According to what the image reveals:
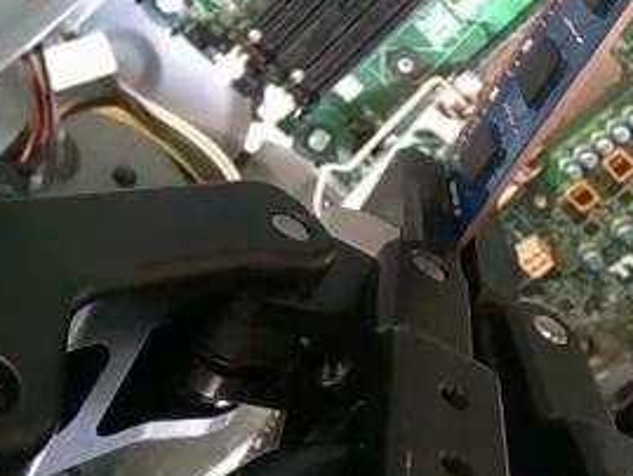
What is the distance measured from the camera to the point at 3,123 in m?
0.309

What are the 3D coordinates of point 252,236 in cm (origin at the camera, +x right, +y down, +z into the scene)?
(-0.7, 0.0, 10.5)

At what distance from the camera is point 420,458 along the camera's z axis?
0.260 feet

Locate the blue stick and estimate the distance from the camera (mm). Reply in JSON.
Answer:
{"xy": [551, 64], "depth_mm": 136}

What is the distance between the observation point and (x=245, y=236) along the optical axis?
104 millimetres

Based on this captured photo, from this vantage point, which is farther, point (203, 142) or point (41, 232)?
point (203, 142)

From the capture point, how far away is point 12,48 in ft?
0.806

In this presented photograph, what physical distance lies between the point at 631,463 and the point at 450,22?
0.253m

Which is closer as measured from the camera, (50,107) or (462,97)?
(50,107)

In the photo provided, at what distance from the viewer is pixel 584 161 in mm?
336

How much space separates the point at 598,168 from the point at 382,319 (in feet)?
0.865

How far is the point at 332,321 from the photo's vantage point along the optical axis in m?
0.109

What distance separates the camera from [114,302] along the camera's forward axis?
3.47 inches

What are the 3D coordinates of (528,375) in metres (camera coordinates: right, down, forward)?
(0.025, 0.016, 0.108)

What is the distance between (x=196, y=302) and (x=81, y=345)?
0.046 feet

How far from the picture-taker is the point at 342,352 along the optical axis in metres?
0.110

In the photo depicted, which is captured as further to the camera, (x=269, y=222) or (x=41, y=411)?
(x=269, y=222)

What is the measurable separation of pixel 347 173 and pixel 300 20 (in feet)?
0.199
